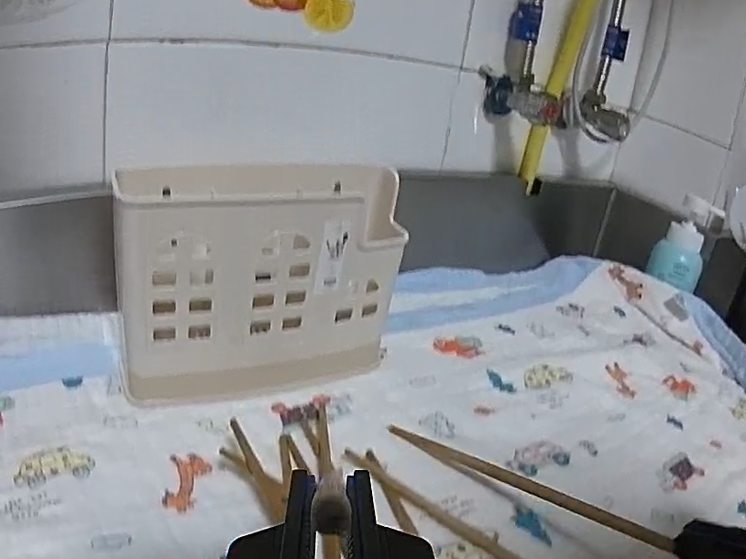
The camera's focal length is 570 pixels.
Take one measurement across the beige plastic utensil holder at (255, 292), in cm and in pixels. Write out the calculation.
Physical size ≈ 15.0 cm
Opposite edges: (257, 165), (269, 386)
Size in the image = √((269 − 257)² + (386 − 165)²) = 221 px
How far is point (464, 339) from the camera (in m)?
0.489
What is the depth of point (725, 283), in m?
0.569
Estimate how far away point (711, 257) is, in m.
0.573
